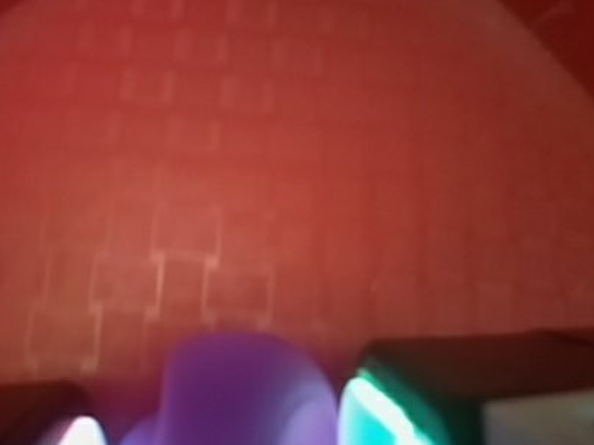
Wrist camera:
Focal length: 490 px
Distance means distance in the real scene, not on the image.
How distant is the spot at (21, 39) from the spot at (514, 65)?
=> 85 millimetres.
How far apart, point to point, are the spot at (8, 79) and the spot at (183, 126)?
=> 28 millimetres.
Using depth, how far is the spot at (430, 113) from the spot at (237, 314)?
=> 47 millimetres.
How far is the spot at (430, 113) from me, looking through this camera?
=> 86 millimetres.
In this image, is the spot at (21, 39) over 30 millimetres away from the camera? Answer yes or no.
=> Yes.
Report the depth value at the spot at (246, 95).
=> 79 millimetres.
